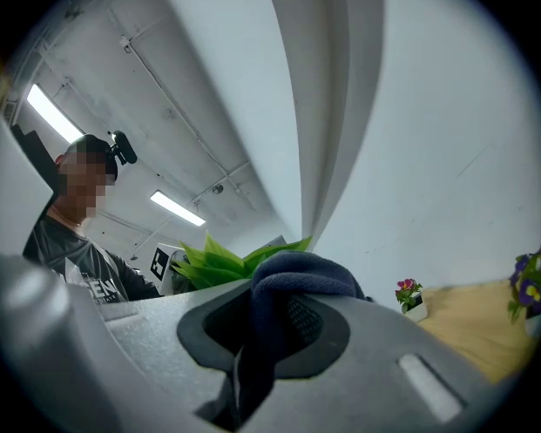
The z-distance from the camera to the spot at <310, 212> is 42.3 inches.
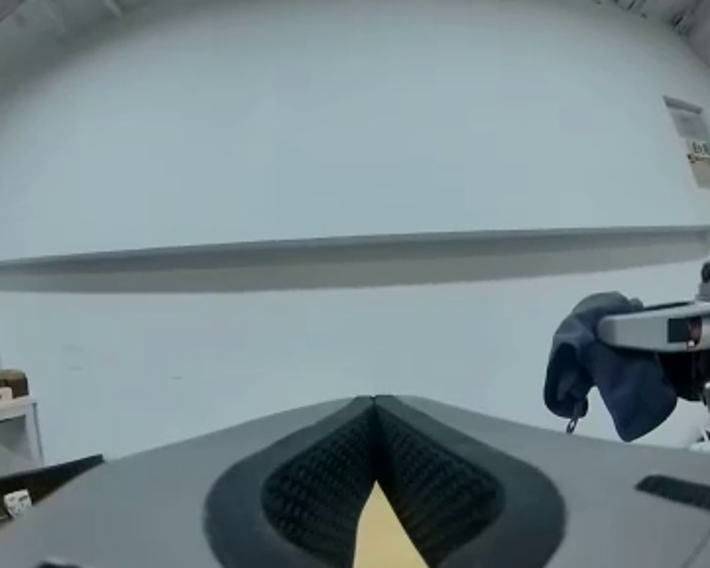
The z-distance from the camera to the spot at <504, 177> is 37.6 inches.
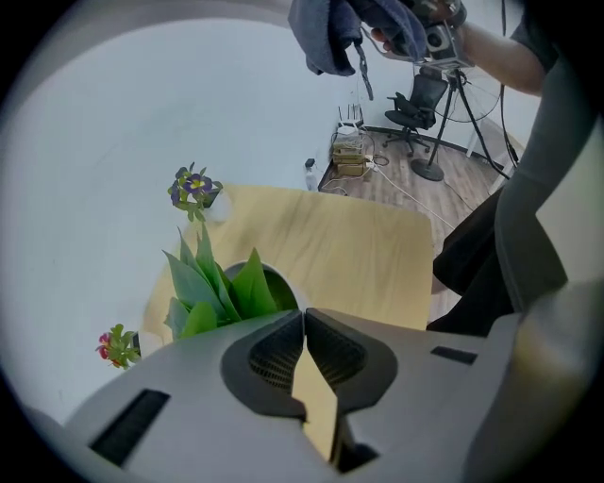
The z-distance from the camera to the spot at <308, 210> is 12.1 inches.
